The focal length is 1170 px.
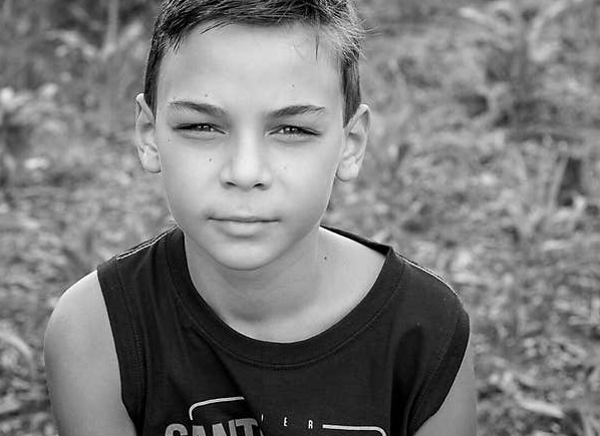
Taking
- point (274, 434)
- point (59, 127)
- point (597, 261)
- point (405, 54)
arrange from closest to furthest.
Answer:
point (274, 434) < point (597, 261) < point (59, 127) < point (405, 54)

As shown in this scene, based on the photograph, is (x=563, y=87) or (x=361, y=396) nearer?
(x=361, y=396)

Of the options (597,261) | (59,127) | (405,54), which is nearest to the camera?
(597,261)

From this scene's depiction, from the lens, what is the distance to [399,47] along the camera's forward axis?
19.0ft

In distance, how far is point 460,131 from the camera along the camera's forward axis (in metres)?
4.95

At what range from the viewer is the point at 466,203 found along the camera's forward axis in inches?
173

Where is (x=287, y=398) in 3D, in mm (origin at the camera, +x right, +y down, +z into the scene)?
(-19, 268, 1739)

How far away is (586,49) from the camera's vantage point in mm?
5651

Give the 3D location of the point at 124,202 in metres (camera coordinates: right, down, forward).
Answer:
(-0.66, -0.06, 4.42)

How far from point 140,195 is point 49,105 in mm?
533

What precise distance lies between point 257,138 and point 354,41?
0.25 meters

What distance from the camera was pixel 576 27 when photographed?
19.1 feet

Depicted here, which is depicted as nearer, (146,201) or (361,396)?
(361,396)

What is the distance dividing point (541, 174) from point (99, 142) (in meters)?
1.81

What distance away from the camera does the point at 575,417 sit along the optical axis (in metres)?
3.17

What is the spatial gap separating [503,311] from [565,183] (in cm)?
84

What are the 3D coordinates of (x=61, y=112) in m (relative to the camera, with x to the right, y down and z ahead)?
(-1.02, -0.45, 5.00)

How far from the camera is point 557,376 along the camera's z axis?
3.39 m

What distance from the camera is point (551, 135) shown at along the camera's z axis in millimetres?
4869

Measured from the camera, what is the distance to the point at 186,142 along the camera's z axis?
1601mm

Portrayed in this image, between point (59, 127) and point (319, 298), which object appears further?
point (59, 127)

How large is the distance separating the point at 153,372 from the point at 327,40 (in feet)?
1.87

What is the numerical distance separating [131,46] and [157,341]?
3.53 m
